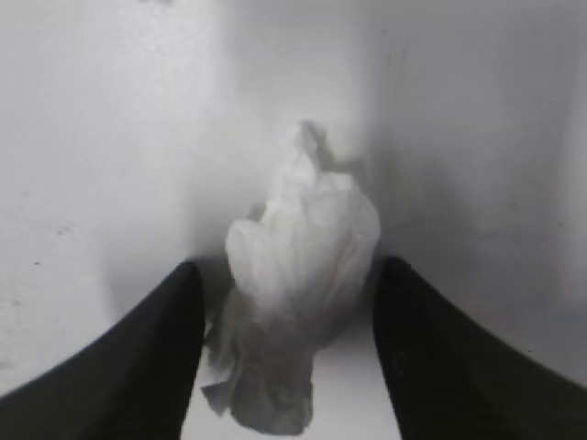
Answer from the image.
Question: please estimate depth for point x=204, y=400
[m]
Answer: 0.154 metres

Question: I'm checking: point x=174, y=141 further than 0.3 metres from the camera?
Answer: No

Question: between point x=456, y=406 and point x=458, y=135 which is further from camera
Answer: Point x=458, y=135

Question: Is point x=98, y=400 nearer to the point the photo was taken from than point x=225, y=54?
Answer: Yes

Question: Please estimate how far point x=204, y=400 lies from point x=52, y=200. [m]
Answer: 0.082 metres

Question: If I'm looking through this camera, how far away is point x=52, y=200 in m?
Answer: 0.127 metres

